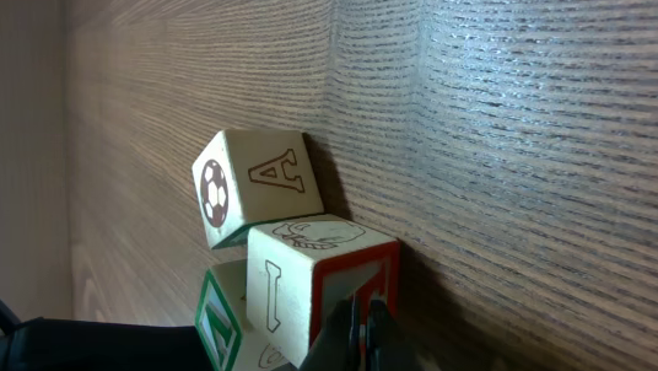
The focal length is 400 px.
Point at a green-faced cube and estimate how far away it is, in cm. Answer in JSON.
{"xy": [244, 356], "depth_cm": 11.9}
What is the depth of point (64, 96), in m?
0.58
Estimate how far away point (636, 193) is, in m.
0.07
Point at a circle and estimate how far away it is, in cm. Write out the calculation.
Location: (214, 179)
Edge pixels: (213, 160), (213, 226)
Size in pixels = 226 - 160 = 66 px
True size: about 2.1 cm
Distance from the camera = focal length * true size / size in pixels = 400 * 2.1 / 66 = 12.7 cm
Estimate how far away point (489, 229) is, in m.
0.09
